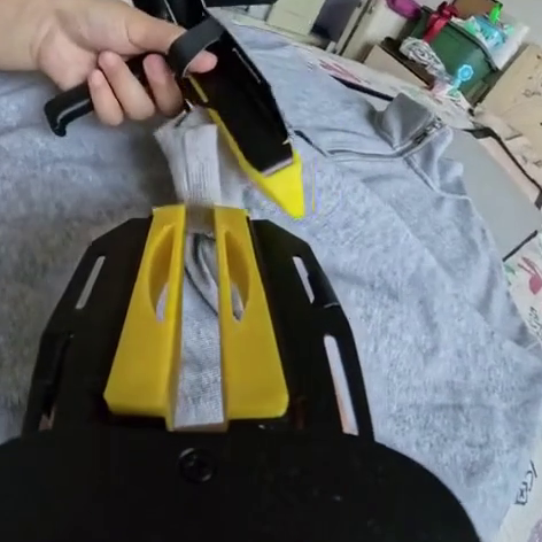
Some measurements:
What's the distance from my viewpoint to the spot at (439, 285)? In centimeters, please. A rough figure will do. 39 centimeters, roughly.
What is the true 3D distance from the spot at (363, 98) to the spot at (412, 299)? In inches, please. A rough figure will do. That's roughly 21 inches.
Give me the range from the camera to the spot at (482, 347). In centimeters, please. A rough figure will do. 37 centimeters.
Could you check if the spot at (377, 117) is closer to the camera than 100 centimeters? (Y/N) Y
